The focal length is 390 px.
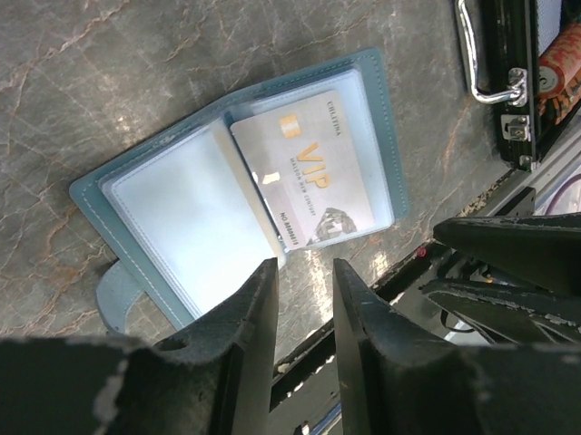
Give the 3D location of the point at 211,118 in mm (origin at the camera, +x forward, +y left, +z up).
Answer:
(191, 38, 48)

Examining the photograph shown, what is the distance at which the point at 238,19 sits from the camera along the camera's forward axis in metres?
0.188

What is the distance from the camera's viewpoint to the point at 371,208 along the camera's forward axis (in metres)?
0.221

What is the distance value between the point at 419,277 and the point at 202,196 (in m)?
0.247

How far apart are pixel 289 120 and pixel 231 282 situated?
91 millimetres

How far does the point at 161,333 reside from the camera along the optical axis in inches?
8.31

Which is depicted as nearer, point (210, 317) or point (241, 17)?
point (210, 317)

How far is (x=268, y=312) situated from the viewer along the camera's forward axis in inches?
4.04

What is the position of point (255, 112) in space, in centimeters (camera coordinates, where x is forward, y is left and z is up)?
(19.0, 1.7, 5.0)

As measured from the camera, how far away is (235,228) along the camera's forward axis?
8.18 inches

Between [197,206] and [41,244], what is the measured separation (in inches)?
2.55

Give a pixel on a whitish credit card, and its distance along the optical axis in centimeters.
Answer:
[309,173], 20.9 centimeters

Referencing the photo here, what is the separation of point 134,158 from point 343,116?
0.099 m

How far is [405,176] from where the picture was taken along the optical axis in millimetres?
307

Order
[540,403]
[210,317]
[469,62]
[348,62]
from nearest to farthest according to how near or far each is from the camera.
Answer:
[540,403] → [210,317] → [348,62] → [469,62]

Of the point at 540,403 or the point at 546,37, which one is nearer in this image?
the point at 540,403

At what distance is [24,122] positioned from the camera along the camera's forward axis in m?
0.149

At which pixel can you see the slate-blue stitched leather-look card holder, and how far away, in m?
[192, 195], 0.187 m

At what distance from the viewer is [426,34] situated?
0.898 feet
